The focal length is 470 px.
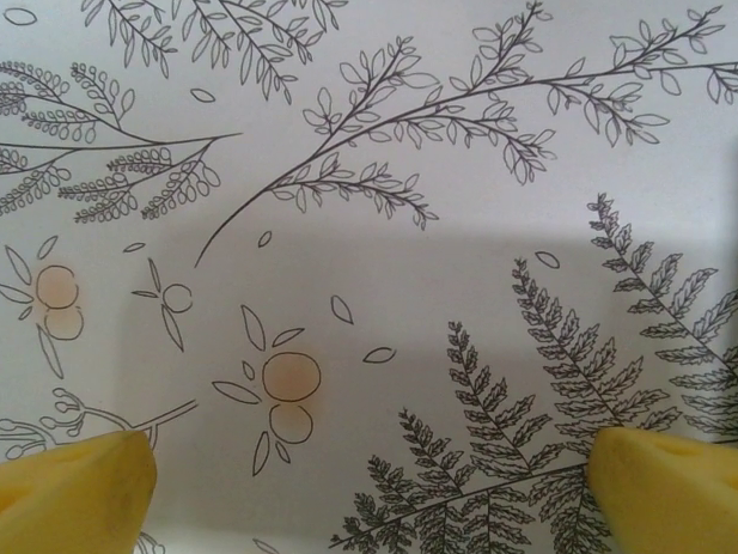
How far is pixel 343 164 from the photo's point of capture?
9.7 cm

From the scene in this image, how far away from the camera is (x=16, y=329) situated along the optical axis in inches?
4.23

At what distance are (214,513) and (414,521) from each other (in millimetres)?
44

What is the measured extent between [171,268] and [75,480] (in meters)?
0.046

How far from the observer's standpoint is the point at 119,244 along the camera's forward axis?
4.08 inches

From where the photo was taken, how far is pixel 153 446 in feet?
0.341

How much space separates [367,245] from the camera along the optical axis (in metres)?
0.097

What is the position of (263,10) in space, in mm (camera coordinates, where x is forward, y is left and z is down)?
(98, 22, -56)

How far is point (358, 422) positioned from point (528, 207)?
5.6cm

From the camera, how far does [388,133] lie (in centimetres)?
9.5

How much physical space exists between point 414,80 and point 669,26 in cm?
4.9

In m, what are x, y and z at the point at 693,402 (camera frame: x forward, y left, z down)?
(0.090, -0.063, 0.025)

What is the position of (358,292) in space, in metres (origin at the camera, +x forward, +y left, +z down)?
(0.097, 0.002, 0.003)

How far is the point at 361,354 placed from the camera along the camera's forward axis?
97 mm

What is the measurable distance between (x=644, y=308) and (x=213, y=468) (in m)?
0.096

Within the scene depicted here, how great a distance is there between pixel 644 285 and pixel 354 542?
3.14 inches

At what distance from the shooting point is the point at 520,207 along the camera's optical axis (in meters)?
0.093

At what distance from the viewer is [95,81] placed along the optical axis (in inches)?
4.06
